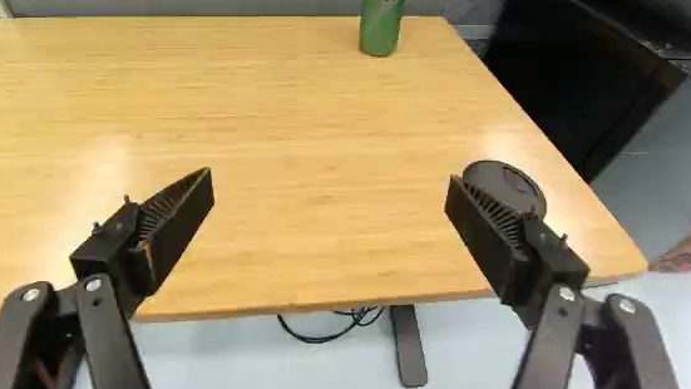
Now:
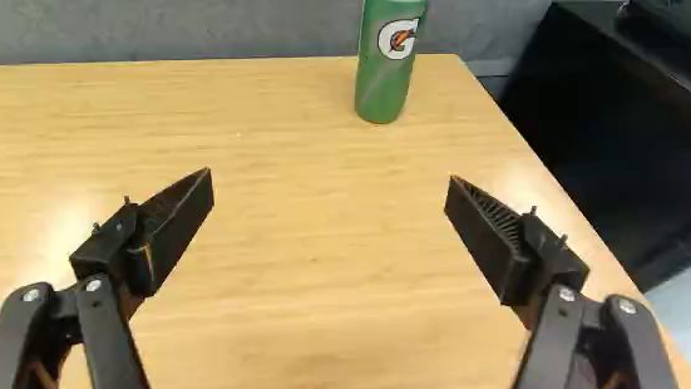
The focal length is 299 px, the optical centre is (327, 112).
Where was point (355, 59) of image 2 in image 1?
[360, 13]
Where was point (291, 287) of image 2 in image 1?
[315, 137]
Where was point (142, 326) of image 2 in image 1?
[219, 151]
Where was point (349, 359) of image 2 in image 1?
[352, 168]
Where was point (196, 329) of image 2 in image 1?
[254, 153]
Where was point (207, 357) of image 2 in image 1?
[263, 165]
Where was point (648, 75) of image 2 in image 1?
[583, 18]
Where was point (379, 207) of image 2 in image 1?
[375, 101]
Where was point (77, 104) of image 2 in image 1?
[148, 40]
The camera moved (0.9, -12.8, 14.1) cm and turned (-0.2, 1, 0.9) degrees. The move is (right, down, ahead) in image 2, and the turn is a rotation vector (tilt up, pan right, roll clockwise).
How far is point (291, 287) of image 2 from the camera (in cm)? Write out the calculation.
Match in image 1: (315, 137)
Lens distortion: small
Without the rotation = (315, 137) rotated by (0.2, -1, -0.9) degrees = (310, 136)
Disparity in y = 136 − 287 = -151 px
Pixels from centre = 136 − 112 = 24 px
Depth = (focal length × move down − pixels from centre × move ahead) ÷ disparity = (299 × (-12.8) − 24 × 14.1) ÷ (-151) = (-3827.2 − 338.4) ÷ (-151) = -4165.6 ÷ (-151) = 27.6 cm
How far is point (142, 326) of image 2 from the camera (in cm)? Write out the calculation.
Match in image 1: (219, 151)
Lens distortion: small
Without the rotation = (219, 151) rotated by (0.2, -1, -0.9) degrees = (214, 152)
Disparity in y = 152 − 326 = -174 px
Pixels from centre = 152 − 112 = 40 px
Depth = (focal length × move down − pixels from centre × move ahead) ÷ disparity = (299 × (-12.8) − 40 × 14.1) ÷ (-174) = (-3827.2 − 564) ÷ (-174) = -4391.2 ÷ (-174) = 25.2 cm
